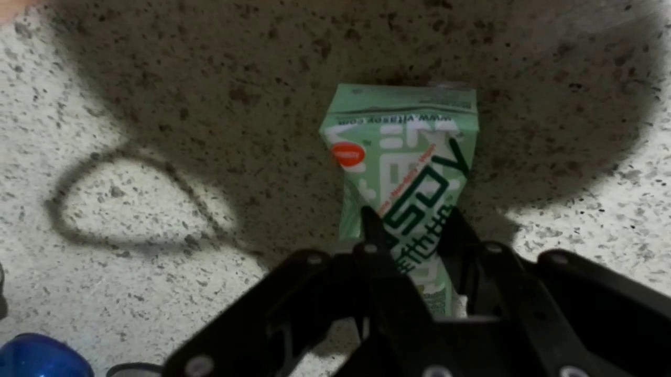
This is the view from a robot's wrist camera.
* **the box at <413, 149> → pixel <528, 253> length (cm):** 12.9
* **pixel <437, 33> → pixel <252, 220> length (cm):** 15.4
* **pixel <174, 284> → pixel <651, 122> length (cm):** 31.3
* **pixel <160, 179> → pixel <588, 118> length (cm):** 23.9
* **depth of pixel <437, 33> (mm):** 172
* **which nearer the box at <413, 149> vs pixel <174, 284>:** box at <413, 149>
